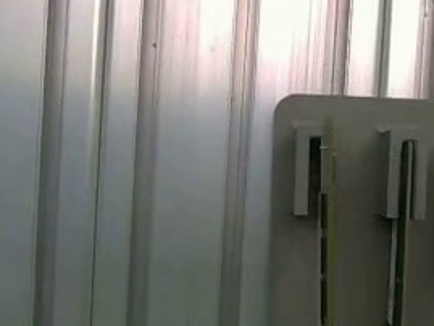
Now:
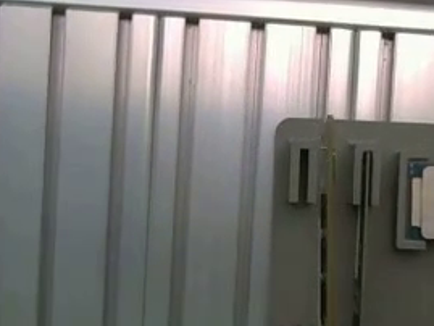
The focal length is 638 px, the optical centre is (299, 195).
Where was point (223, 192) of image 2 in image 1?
[200, 200]
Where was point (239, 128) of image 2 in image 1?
[223, 108]
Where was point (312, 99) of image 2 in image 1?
[325, 68]
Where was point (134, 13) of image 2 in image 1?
out of view
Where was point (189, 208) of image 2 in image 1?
[152, 223]
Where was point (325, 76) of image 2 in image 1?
[343, 36]
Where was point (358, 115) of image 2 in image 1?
[391, 91]
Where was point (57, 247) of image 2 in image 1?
out of view
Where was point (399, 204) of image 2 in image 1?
out of view
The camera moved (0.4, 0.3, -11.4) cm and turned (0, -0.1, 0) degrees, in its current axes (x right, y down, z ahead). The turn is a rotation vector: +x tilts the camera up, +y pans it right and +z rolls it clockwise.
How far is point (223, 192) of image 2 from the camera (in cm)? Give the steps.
In image 1: (200, 200)
Lens distortion: small
Without the rotation = (200, 200) rotated by (0, 0.1, 0) degrees = (201, 200)
Disparity in x = 201 − 223 = -22 px
Pixels from centre = 201 − 299 = -98 px
Depth = (focal length × move right − pixels from centre × move ahead) ÷ disparity = (638 × 0.4 − (-98) × (-11.4)) ÷ (-22) = (255.2 − 1117.2) ÷ (-22) = -862 ÷ (-22) = 39.2 cm
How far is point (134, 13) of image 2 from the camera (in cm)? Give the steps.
In image 1: out of view, so can't triangulate
Estimated depth ≈ 38.3 cm
